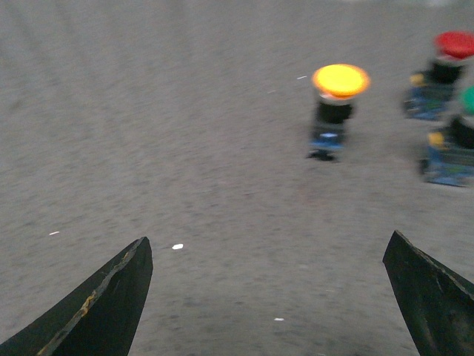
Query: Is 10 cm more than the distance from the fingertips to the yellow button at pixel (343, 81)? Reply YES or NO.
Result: NO.
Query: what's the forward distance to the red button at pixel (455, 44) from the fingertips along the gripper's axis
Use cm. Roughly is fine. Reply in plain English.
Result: The axial distance from the jaws to the red button at pixel (455, 44) is 22 cm.
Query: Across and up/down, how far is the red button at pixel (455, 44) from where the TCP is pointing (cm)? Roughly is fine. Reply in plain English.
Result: Depth aside, aligning with the red button at pixel (455, 44) needs a move of 19 cm right and 4 cm up.
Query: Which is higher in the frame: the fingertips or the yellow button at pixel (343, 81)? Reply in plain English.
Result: The yellow button at pixel (343, 81) is higher in the frame.
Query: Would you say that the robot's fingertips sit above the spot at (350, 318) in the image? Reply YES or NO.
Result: YES.
